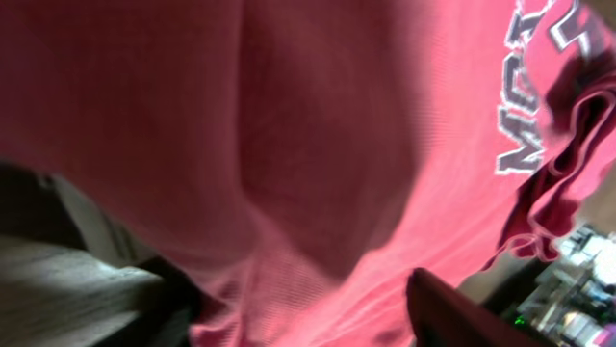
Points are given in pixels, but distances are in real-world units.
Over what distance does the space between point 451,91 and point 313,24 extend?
5.3cm

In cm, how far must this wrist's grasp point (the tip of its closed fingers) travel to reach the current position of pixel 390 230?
3.3

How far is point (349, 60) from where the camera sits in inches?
3.00

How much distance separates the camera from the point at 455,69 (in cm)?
9.6

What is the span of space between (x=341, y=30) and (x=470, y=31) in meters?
0.05

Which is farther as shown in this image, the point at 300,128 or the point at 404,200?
the point at 404,200

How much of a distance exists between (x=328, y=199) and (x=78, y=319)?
0.07 meters

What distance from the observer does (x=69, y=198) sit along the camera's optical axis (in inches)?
2.37

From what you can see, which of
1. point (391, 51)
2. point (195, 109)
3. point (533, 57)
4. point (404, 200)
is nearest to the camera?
point (195, 109)

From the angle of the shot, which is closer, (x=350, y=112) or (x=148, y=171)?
(x=148, y=171)

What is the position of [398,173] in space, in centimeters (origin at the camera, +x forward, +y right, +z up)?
(9.5, 2.7, 0.0)

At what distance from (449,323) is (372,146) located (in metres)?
0.05

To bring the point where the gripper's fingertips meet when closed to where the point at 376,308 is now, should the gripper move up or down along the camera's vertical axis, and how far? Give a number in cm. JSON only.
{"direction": "down", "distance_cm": 2.7}

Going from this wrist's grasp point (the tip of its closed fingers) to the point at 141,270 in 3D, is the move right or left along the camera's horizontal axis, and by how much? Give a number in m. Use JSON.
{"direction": "left", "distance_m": 0.041}

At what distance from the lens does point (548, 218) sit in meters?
0.20

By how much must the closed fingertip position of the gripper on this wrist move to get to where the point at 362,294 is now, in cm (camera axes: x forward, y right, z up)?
(2.5, 2.1, -1.2)

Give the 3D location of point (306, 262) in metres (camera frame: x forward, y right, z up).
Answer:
(0.089, -0.001, -0.025)

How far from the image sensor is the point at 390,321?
0.15 meters

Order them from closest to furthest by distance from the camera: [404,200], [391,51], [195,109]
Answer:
[195,109]
[391,51]
[404,200]

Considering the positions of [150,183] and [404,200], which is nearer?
[150,183]

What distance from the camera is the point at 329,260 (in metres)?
0.09

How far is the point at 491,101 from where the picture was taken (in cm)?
11.6

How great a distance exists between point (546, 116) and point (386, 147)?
0.390 feet

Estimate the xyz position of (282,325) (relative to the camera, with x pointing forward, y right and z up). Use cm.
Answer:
(9.5, -0.8, -4.6)

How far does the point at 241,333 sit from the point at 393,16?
96 mm

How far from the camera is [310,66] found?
0.07 m

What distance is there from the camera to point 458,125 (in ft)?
0.35
